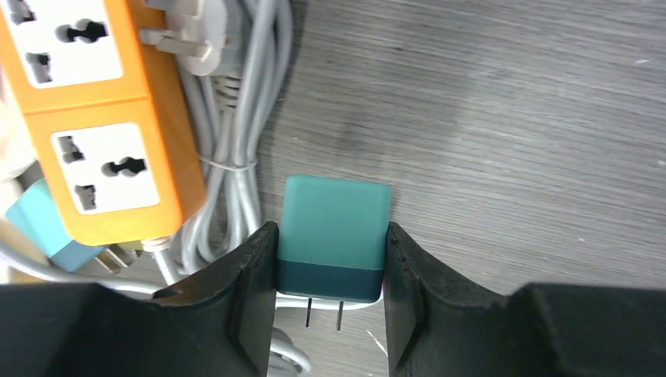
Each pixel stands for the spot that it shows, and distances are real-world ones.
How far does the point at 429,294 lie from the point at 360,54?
0.398ft

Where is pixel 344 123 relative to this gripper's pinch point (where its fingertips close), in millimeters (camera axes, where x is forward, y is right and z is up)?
(27, 8, 53)

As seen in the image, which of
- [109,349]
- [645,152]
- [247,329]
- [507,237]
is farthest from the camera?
[507,237]

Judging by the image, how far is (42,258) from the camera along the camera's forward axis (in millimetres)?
185

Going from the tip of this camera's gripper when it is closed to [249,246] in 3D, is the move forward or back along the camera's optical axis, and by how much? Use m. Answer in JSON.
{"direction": "back", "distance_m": 0.036}

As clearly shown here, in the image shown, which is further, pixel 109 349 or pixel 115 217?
pixel 115 217

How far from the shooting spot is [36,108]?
4.91 inches

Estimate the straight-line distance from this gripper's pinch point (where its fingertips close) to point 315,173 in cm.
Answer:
5.3

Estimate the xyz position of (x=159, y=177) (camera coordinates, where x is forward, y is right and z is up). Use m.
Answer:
(0.134, -0.069, 0.005)

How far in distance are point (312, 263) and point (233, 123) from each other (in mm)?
79

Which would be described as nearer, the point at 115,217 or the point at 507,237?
the point at 115,217

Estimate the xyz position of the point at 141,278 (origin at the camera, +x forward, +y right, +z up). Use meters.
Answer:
(0.267, -0.151, -0.069)

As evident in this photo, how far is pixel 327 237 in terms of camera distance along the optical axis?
4.87 inches

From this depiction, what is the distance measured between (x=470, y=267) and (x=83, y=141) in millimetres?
212

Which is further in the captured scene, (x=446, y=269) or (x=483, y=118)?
(x=483, y=118)

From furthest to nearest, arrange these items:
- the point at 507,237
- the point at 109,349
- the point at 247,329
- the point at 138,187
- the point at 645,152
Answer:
the point at 507,237 → the point at 645,152 → the point at 138,187 → the point at 247,329 → the point at 109,349

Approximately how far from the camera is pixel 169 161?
0.439ft

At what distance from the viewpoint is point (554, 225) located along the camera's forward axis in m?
0.189

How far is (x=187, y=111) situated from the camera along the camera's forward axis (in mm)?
160

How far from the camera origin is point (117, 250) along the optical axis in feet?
0.614

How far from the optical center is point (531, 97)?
156 mm

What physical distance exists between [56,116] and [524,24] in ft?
0.620

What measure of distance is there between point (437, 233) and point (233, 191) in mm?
121

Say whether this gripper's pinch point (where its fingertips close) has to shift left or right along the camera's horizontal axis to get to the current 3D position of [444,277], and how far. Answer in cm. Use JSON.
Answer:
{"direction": "right", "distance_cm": 3.1}

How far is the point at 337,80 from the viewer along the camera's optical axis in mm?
165

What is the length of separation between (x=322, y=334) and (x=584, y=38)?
0.250m

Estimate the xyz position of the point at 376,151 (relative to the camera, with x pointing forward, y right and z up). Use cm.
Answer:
(18.2, 2.3, 2.1)
